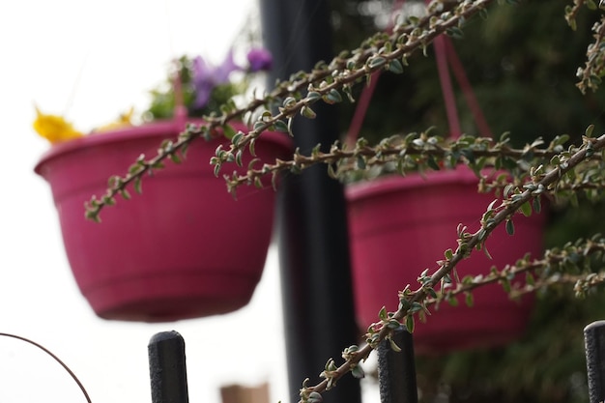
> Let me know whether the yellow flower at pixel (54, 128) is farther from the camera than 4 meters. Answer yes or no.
No
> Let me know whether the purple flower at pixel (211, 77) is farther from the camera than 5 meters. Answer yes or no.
No
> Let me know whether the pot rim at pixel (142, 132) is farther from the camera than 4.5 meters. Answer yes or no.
No
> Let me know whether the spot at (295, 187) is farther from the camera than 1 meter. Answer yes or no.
Yes
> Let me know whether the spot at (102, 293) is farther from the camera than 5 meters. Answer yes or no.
No
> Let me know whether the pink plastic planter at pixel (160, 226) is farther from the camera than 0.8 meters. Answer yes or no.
Yes
